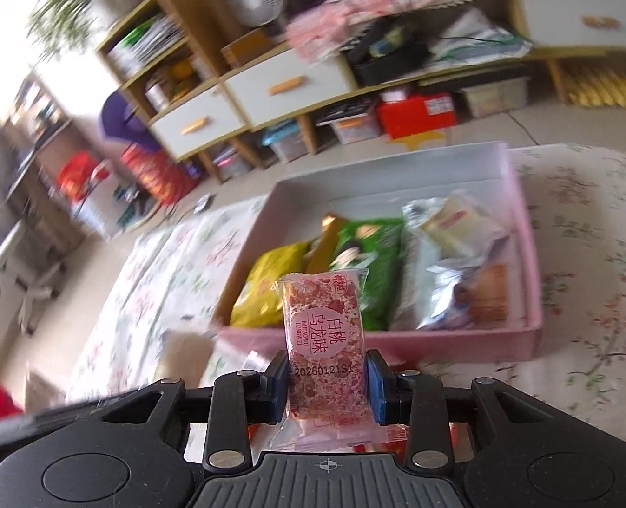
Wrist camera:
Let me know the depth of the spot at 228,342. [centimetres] 28.8 centimetres, roughly.
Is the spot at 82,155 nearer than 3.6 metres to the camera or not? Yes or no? yes
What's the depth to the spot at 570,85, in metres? 0.772 metres or so.
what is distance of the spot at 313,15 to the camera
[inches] 33.6 inches, roughly.
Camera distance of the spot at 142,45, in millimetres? 913 millimetres.
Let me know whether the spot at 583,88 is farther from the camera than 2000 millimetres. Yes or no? no
